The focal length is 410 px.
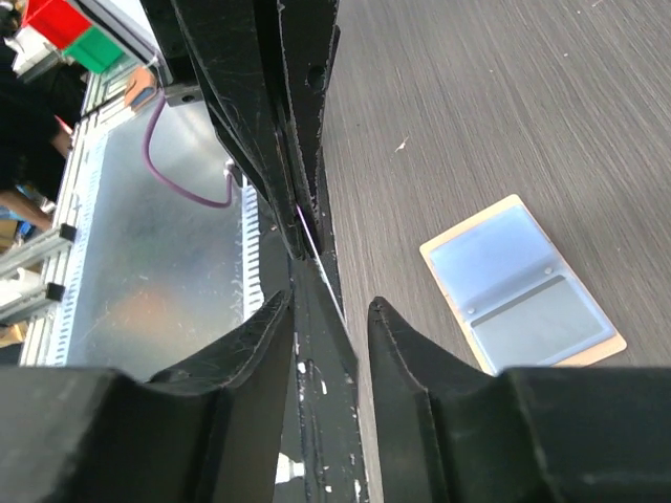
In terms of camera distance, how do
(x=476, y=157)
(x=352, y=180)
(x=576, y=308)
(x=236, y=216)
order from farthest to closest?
(x=236, y=216), (x=352, y=180), (x=476, y=157), (x=576, y=308)

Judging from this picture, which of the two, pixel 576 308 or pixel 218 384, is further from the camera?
pixel 576 308

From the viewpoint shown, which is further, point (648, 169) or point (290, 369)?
point (290, 369)

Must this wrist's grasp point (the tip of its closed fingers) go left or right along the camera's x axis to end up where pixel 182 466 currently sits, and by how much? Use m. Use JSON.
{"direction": "left", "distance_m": 0.016}

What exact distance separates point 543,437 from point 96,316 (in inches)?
27.58

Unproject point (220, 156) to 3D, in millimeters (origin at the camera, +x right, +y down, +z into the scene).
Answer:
(-175, -142, 616)

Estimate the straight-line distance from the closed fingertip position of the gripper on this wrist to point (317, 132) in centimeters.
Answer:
6.5

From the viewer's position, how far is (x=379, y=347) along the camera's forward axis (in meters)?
0.100

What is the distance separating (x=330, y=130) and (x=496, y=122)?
0.206m

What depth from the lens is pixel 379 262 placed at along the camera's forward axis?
0.428 meters

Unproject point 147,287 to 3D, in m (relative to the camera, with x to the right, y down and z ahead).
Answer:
(-0.271, 0.052, 0.583)

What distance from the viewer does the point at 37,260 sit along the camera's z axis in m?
0.744

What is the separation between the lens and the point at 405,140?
46.9cm

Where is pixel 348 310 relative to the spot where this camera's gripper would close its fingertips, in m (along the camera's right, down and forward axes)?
(0.015, 0.043, 0.275)

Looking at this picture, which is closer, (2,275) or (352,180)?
(352,180)

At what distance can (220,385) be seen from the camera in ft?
0.216

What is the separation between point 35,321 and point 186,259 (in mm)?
347

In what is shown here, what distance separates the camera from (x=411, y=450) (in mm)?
60

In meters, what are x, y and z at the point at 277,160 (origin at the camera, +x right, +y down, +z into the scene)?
(-0.023, -0.035, 0.159)

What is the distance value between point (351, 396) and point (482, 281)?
0.163m

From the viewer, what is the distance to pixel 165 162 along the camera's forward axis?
0.682 metres

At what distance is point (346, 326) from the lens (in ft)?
1.373

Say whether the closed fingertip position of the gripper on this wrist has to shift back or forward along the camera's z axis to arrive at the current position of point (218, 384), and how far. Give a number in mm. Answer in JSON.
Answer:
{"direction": "back", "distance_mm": 82}

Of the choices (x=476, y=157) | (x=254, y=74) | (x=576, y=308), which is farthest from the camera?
(x=476, y=157)

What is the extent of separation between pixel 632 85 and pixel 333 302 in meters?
0.348

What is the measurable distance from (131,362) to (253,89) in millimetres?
514

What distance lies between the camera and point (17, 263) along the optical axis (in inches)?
29.38
